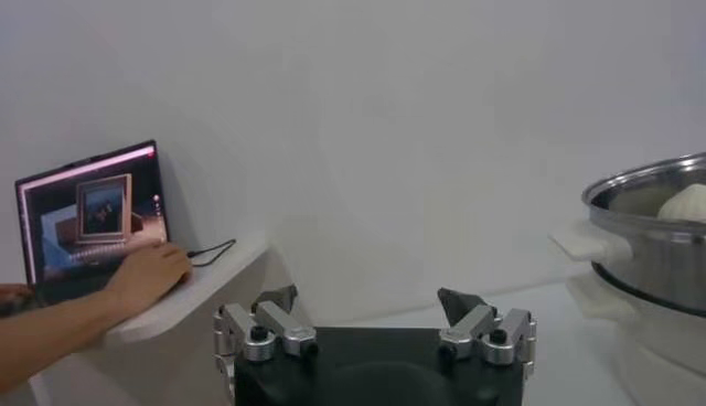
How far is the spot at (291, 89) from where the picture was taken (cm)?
67.8
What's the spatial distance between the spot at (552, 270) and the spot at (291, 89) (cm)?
58.9
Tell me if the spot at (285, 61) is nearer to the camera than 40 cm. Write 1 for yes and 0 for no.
0
